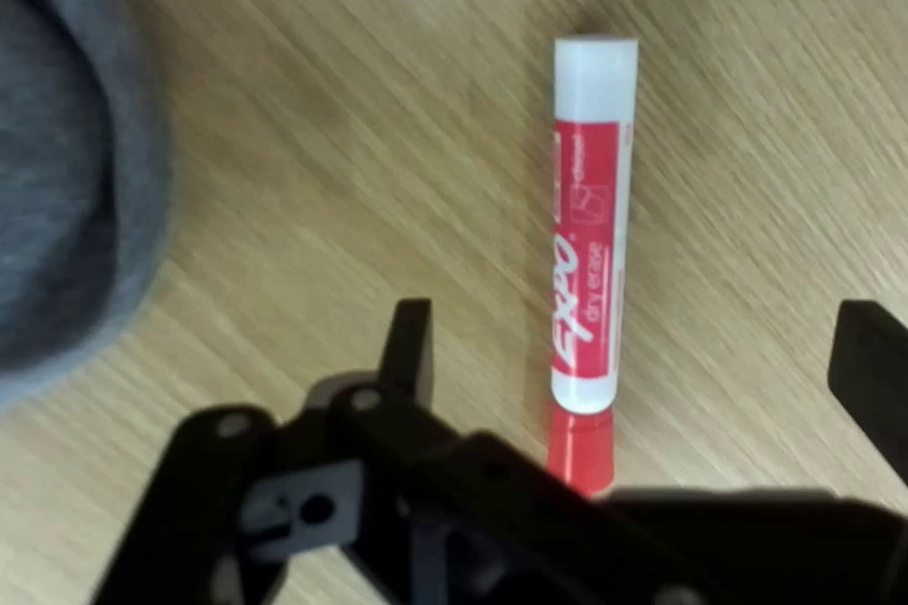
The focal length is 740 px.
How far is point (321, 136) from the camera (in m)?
0.173
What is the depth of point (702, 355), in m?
0.202
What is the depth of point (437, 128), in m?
0.176
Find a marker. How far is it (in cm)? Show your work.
Location: (587, 252)
Opposite edges: (554, 264), (624, 266)
Span in the image = √((624 - 554)² + (266 - 264)²) = 70 px
Physical span ≈ 1.6 cm
Depth = focal length × physical span / span in the image = 740 × 1.6 / 70 = 16.9 cm
